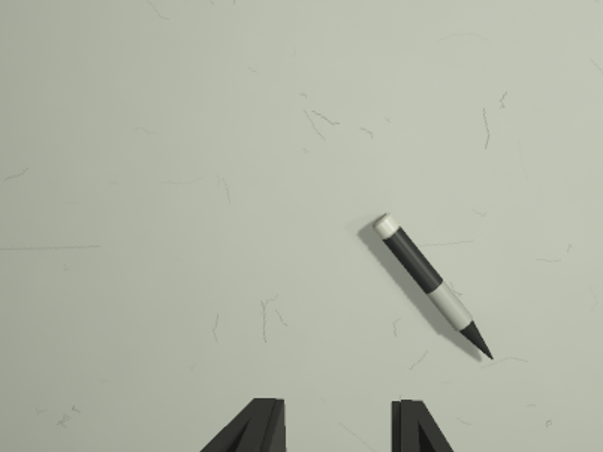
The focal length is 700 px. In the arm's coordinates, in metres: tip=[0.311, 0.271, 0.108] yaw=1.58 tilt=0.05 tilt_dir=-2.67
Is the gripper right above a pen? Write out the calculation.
Pen: pixel (428, 280)
Going straight down, the gripper lands at: (383, 191)
Gap right in the picture ≈ 0.022 m
Gap up in the picture ≈ -0.039 m
Picture right, in the arm's axes = (cos(yaw), sin(yaw)) = (cos(1.58), sin(1.58)) = (-0.009, 1.000)
Picture up, in the arm's axes = (-sin(yaw), cos(yaw)) = (-1.000, -0.009)
Move = gap right × picture right + gap up × picture up = 0.022 × (-0.009, 1.000) + (-0.039) × (-1.000, -0.009) = (0.039, 0.022) m
Target = tip + move = (0.311, 0.271) + (0.039, 0.022) = (0.350, 0.293) m
Distance to move = √(0.039² + 0.022²) = 0.045 m
Lined up (within 0.02 m)? 0.045 ≥ 0.02, so no
